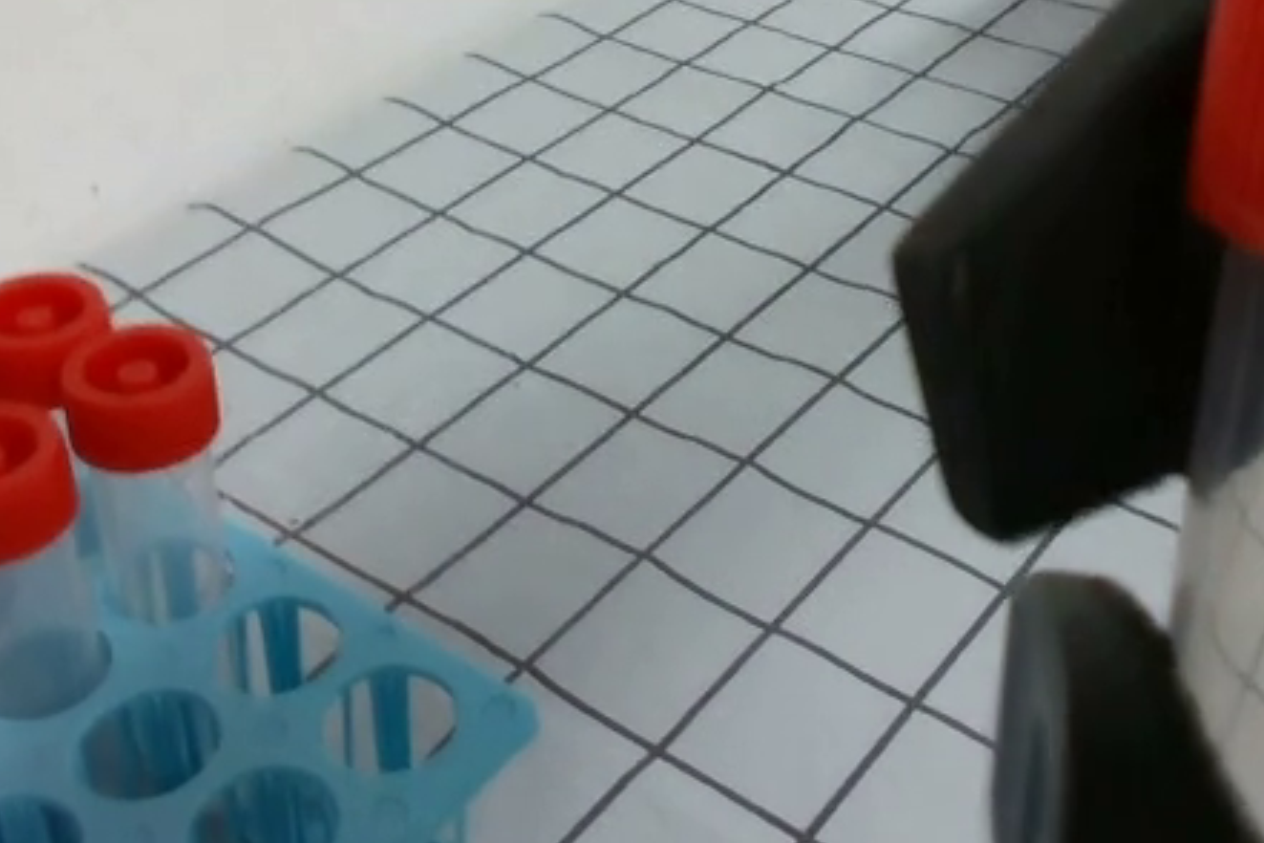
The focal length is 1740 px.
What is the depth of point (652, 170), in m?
0.68
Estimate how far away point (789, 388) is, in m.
0.55
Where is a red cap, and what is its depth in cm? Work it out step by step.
Location: (141, 405)
Edges: (65, 411), (215, 386)
Span in the image = √((215 − 65)² + (411 − 386)²) = 152 px
Physical span ≈ 2.9 cm
Depth = focal length × physical span / span in the image = 1740 × 2.9 / 152 = 33.2 cm
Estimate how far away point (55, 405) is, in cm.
36.7
